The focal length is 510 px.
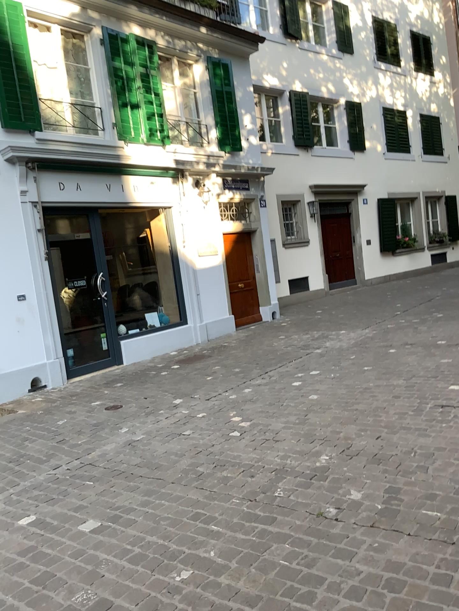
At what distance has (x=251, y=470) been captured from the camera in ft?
11.2

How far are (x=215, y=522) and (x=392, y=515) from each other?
92 cm

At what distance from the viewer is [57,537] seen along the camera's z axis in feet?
9.39

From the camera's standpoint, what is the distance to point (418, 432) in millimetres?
3631

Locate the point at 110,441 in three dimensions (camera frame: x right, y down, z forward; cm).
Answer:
(-104, 126, 449)

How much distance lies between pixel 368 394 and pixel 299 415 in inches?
30.7

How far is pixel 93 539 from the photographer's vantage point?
2.77m

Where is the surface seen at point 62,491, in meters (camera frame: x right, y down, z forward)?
(-1.14, 1.33, 3.51)

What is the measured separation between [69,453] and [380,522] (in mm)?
2754

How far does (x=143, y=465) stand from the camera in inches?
149

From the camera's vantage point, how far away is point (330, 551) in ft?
7.64

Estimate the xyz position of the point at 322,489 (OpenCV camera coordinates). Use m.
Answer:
(0.55, 1.11, 2.96)

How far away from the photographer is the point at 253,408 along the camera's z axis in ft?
16.3

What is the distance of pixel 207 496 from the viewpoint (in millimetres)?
3092

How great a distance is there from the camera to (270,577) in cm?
219
